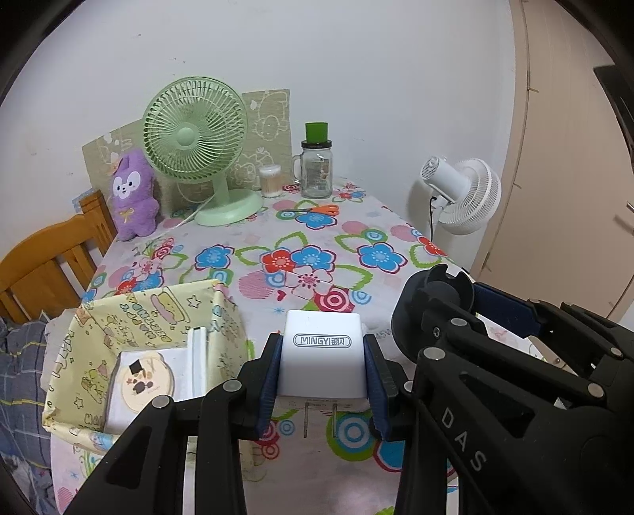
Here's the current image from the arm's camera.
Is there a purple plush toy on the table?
Yes, there is.
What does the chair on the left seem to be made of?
It seems to be made of wood.
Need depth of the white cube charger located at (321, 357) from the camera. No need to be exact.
4 inches.
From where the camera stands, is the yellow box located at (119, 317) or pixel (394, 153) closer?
The yellow box located at (119, 317).
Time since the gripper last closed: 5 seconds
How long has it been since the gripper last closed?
5 seconds
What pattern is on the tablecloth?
It has a print of colourful flowers and circles on a pale background.
